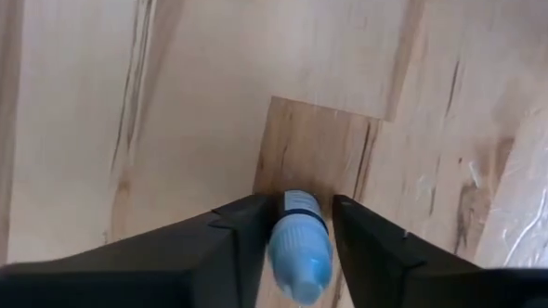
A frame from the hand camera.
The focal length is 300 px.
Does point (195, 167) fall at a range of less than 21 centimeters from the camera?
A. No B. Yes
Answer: B.
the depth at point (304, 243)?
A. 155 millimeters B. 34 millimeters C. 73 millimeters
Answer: C.
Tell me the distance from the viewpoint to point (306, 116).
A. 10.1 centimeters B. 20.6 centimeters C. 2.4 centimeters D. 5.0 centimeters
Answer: A.
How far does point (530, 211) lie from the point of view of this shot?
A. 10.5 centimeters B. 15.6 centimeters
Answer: A.
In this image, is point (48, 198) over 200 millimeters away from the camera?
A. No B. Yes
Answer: A.
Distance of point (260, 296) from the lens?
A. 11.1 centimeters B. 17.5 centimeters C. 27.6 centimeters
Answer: A.
